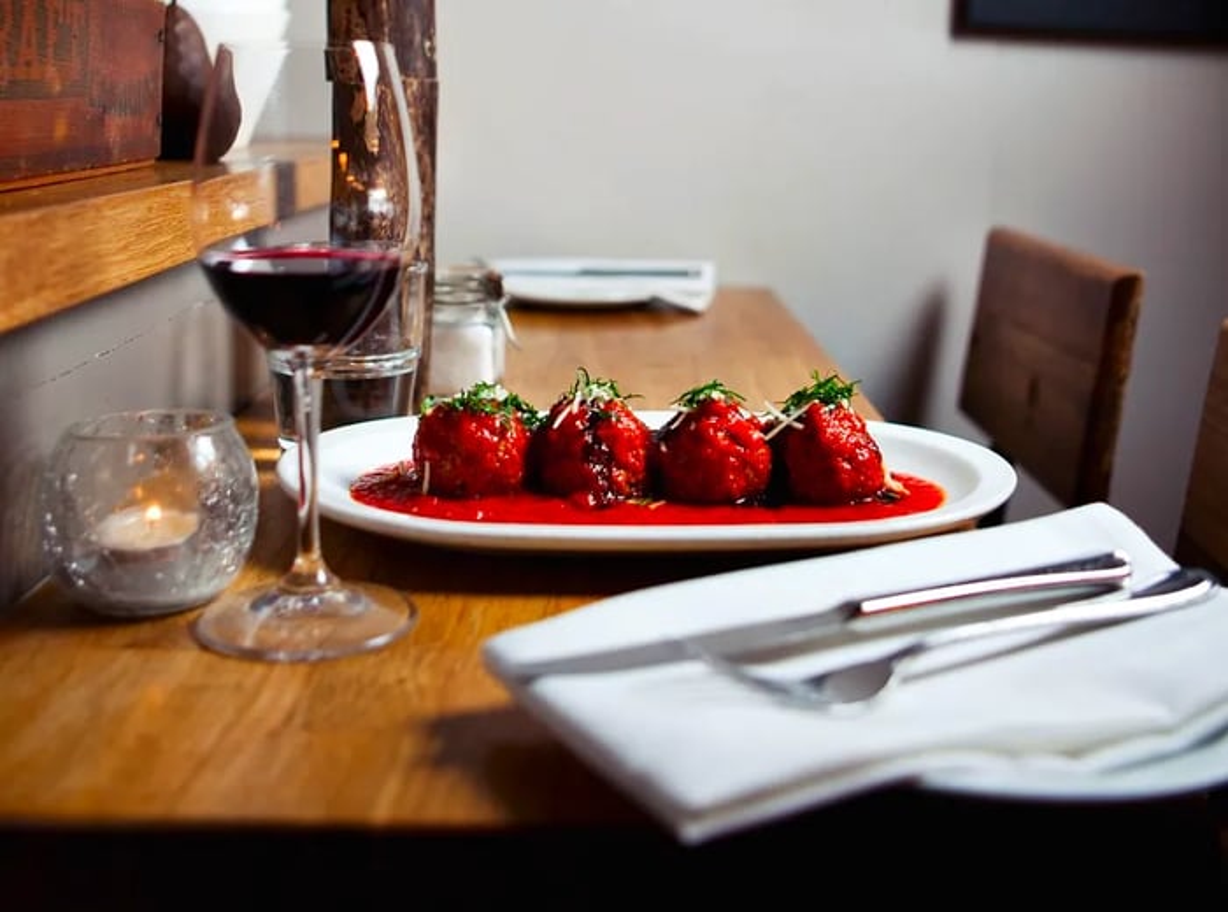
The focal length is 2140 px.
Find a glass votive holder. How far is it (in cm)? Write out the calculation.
Pixel: (148, 509)
Opposite edges: (49, 565), (249, 453)
Apparent span = sqrt((249 - 49)^2 + (565 - 453)^2) = 229 px
Actual span: about 8.2 cm
Depth = focal length * actual span / apparent span = 2140 * 8.2 / 229 = 76.6 cm
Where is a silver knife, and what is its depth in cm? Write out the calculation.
Pixel: (839, 614)
Opposite edges: (502, 672), (1128, 562)
Apparent span = sqrt((1128 - 502)^2 + (672 - 562)^2) = 636 px
Actual span: about 21.7 cm
Depth = focal length * actual span / apparent span = 2140 * 21.7 / 636 = 73.0 cm
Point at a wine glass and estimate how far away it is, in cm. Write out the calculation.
Pixel: (307, 283)
Opposite edges: (307, 46), (307, 656)
Apparent span = 656 - 46 = 610 px
Actual span: about 22.5 cm
Depth = focal length * actual span / apparent span = 2140 * 22.5 / 610 = 78.9 cm
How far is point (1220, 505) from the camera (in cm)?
114.1
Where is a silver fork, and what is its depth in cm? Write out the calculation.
Pixel: (895, 662)
Opposite edges: (695, 656), (1216, 583)
Apparent span = sqrt((1216 - 695)^2 + (656 - 583)^2) = 526 px
Actual span: about 17.5 cm
Depth = focal length * actual span / apparent span = 2140 * 17.5 / 526 = 71.2 cm
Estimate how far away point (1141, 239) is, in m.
1.88
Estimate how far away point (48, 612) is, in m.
0.79
